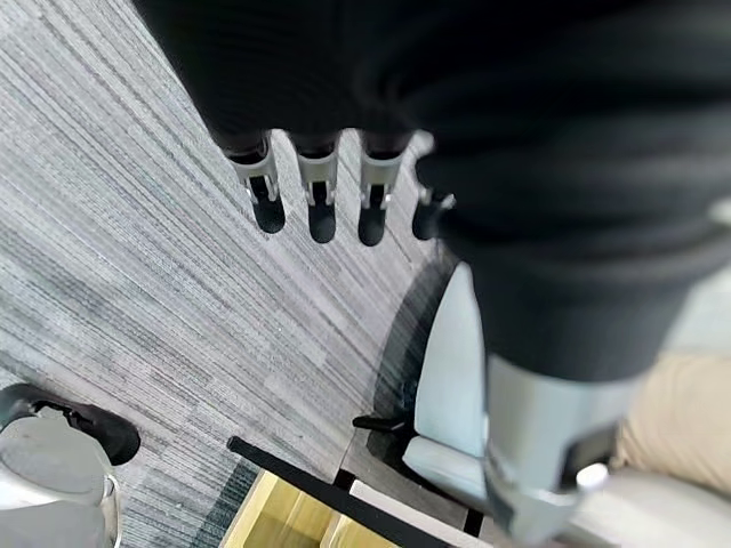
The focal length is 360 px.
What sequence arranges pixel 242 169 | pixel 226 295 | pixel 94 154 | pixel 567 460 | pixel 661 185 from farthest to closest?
pixel 226 295 > pixel 94 154 > pixel 242 169 > pixel 567 460 > pixel 661 185

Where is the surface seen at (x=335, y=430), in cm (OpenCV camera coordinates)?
(-8.7, 30.0, 79.5)

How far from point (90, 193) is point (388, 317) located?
64.6 cm

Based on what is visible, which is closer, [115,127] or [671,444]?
[115,127]

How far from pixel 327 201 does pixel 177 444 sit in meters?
0.571

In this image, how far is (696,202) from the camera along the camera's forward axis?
4.4 centimetres

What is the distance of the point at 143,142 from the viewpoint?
1.815ft

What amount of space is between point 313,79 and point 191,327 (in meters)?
0.609

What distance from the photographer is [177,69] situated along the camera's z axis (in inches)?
2.70

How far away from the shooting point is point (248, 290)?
2.188 feet

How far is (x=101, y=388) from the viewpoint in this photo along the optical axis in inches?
19.95

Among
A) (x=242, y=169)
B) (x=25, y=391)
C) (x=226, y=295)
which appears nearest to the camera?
(x=242, y=169)

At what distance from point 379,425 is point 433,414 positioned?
0.544 feet

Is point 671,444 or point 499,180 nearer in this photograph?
point 499,180

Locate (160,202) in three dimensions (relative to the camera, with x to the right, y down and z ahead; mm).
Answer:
(-339, -148, 567)

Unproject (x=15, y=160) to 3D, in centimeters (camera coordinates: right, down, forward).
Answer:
(-46.2, -17.5, 45.1)

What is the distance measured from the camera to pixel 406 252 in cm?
99.6

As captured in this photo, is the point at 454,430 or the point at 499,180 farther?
the point at 454,430

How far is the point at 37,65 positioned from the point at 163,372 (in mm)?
457

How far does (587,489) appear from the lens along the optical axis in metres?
0.071

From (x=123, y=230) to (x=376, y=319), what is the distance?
55.1cm

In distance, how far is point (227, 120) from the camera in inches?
3.25

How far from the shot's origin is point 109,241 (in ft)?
1.705
